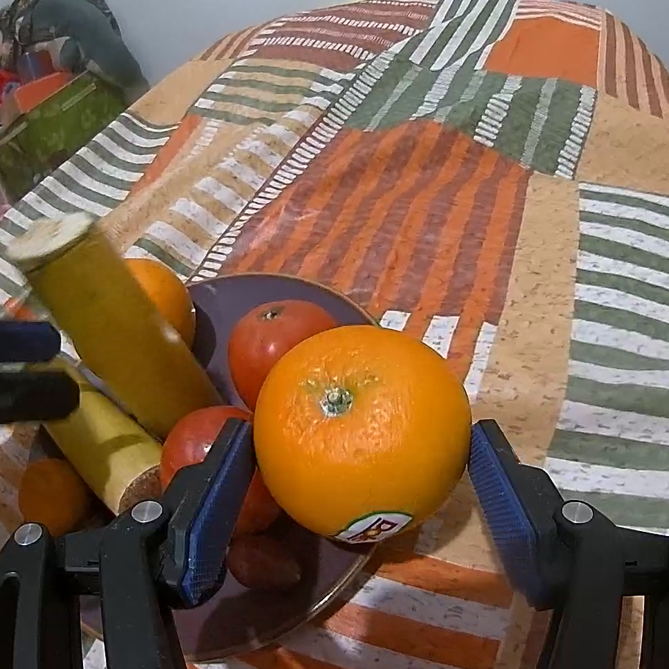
> Is a small rightward camera yaw a good way to centre the striped patchwork cloth at (x=591, y=313)?
yes
> If the camera had to face the striped patchwork cloth at (x=591, y=313) squarely, which way would it rotate, left or right?
right
